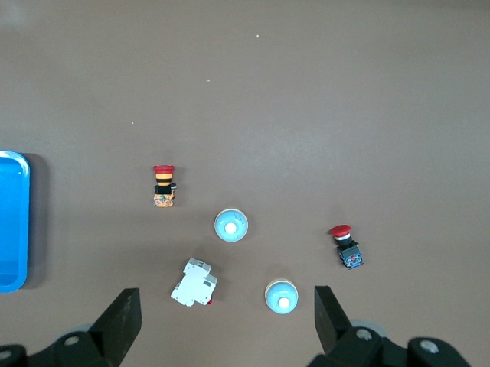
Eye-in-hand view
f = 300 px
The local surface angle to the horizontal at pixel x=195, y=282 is 3°.
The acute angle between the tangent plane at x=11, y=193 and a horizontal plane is 0°.
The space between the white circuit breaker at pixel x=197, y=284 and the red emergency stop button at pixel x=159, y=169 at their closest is 0.161 meters.
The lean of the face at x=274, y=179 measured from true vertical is 90°.
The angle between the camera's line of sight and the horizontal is 88°.
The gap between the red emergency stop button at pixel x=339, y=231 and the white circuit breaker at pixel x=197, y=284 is 0.235 meters.
